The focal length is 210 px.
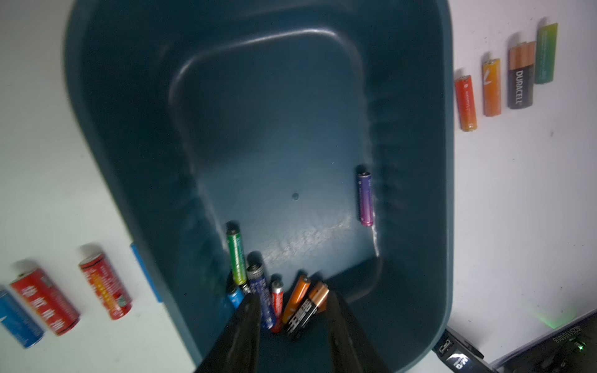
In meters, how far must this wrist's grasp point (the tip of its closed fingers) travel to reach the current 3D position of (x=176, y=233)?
0.076

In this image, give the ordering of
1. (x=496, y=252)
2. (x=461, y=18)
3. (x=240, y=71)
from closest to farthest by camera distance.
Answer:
(x=240, y=71) < (x=461, y=18) < (x=496, y=252)

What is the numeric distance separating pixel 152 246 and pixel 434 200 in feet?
0.518

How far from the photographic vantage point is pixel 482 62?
0.174 metres

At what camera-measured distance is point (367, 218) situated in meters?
0.181

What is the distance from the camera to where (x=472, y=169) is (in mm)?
198

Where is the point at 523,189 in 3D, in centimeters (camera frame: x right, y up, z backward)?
(23.7, -0.5, -21.7)

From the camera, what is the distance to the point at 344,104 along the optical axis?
15.9 centimetres

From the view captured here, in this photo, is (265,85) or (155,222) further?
(265,85)

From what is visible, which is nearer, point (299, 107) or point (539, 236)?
point (299, 107)

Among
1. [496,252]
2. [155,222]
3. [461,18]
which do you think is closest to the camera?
[155,222]

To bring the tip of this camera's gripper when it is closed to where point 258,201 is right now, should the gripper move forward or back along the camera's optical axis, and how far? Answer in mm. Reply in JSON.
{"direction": "forward", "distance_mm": 69}

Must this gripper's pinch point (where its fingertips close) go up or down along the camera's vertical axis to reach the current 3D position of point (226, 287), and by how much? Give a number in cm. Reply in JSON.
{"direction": "down", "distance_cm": 2.7}

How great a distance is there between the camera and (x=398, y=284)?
0.184 metres

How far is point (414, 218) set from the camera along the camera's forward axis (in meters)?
0.151

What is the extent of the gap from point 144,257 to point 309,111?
12.8 cm

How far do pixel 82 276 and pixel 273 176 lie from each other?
0.157 meters

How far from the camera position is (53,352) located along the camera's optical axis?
16.4cm

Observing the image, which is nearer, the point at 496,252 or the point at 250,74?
the point at 250,74

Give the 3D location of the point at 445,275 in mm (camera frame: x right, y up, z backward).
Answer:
(98, -57, -137)

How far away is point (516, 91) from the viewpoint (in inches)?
7.18

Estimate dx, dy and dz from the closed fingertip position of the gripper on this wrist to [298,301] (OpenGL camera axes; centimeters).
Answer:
(0.1, -4.5, -8.6)

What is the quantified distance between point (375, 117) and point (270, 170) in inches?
3.55

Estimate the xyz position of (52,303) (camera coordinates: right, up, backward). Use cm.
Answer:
(-17.1, -7.9, -14.6)

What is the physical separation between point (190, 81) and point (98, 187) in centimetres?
9.3

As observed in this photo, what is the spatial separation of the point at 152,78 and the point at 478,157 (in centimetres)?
26.7

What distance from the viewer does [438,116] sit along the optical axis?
0.371ft
